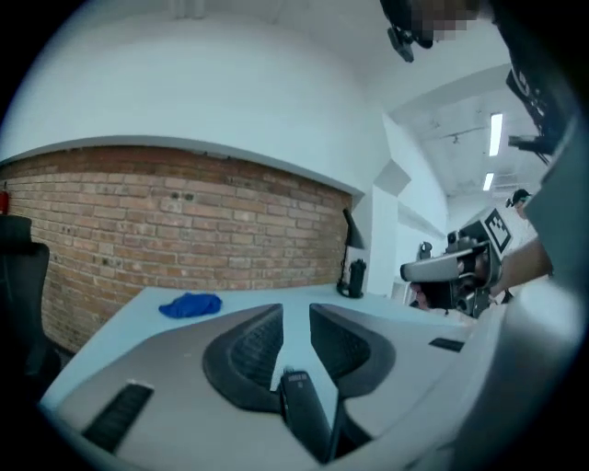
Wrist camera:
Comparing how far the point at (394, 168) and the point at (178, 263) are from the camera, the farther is the point at (394, 168).
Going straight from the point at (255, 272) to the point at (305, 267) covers 308 mm.
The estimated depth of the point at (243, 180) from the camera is 671 mm.
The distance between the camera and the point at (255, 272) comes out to 706 mm.
